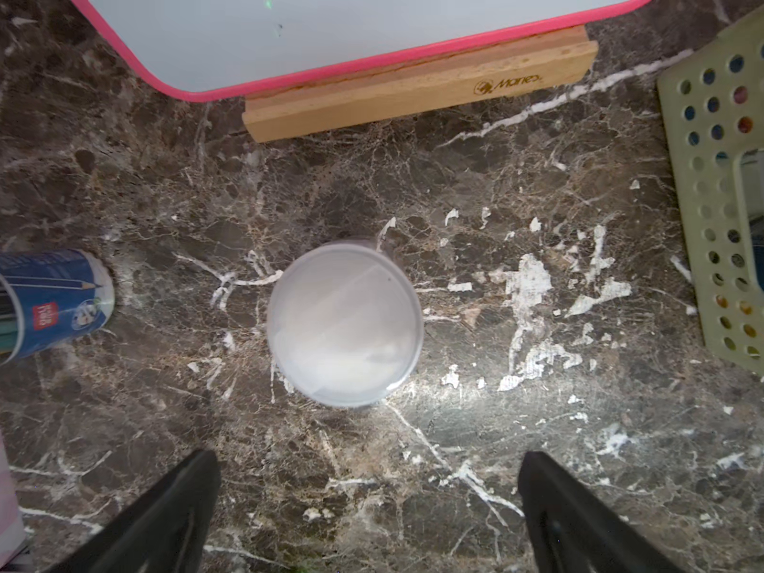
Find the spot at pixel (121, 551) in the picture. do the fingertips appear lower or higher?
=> Higher
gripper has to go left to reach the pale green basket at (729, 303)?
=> No
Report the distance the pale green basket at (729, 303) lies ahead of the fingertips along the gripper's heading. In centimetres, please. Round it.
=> Around 12 cm
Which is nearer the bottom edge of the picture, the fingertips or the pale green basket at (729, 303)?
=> The fingertips
